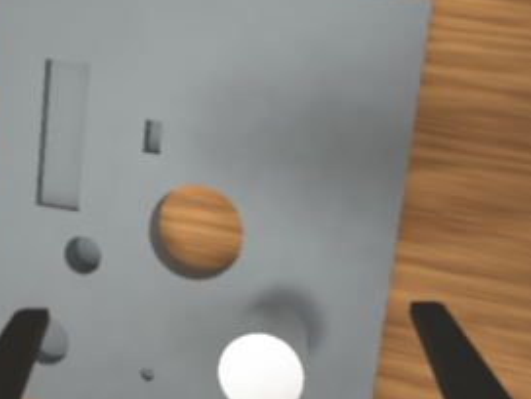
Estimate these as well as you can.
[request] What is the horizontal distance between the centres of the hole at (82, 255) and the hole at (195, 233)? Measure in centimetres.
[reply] 5
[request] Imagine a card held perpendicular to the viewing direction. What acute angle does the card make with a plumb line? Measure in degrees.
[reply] 77
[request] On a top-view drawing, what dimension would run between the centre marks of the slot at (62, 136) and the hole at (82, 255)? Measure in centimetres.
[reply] 5
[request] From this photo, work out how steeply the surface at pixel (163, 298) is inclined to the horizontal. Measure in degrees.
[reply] 0
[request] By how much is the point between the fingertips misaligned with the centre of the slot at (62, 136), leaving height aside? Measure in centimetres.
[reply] 10
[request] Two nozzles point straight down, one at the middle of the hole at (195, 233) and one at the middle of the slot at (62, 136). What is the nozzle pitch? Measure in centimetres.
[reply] 7
